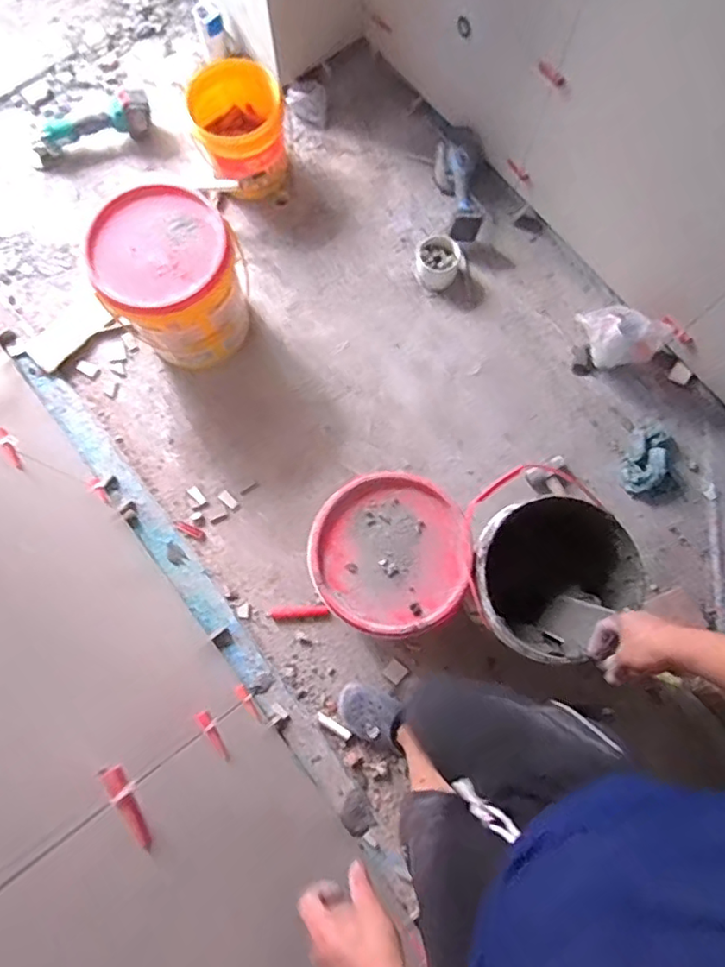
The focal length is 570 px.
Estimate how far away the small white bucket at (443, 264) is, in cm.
155.4
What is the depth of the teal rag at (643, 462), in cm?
145.7
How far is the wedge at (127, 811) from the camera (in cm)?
56.7
